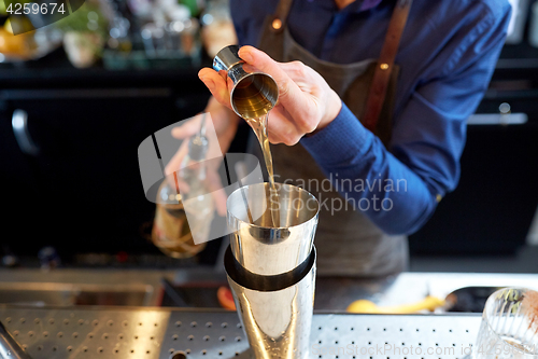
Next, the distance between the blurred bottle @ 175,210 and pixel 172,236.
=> Roughly 0.052 metres
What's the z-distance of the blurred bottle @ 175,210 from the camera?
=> Roughly 0.817 metres
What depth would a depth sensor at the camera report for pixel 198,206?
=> Roughly 0.835 metres
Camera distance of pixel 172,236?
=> Roughly 0.849 metres
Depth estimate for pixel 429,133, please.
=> Roughly 0.791 metres
